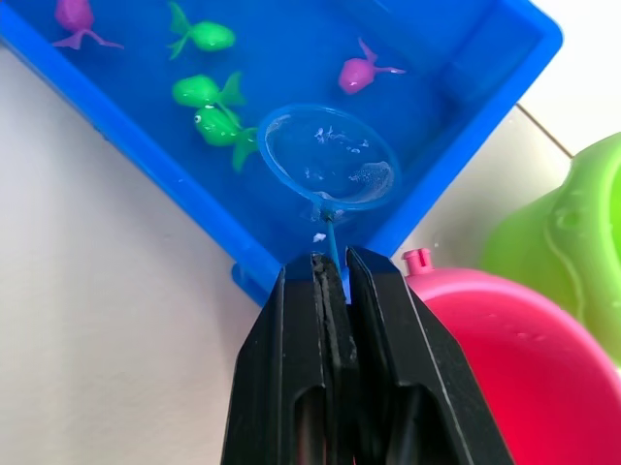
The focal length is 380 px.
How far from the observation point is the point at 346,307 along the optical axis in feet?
0.250

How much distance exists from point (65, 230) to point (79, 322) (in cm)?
4.8

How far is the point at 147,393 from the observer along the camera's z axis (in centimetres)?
18.4

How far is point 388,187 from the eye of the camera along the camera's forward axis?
6.91 inches

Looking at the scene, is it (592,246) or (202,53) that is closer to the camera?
(592,246)

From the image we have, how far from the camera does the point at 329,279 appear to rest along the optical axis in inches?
3.01

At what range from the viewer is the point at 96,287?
0.190 m

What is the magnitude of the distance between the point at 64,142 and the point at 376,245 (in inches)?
6.85

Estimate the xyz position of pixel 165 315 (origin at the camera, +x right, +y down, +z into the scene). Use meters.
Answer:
(-0.074, 0.043, 0.193)

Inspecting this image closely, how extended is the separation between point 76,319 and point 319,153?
0.146 meters

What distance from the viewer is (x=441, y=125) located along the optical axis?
24.0cm

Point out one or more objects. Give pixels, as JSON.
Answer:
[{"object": "net", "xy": [330, 159]}]

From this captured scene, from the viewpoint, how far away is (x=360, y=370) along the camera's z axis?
0.216ft

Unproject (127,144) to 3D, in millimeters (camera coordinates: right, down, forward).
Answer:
(-67, -31, 138)

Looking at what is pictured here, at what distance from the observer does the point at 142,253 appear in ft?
0.648

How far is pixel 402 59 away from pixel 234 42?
107 millimetres

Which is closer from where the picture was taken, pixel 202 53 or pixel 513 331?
pixel 513 331
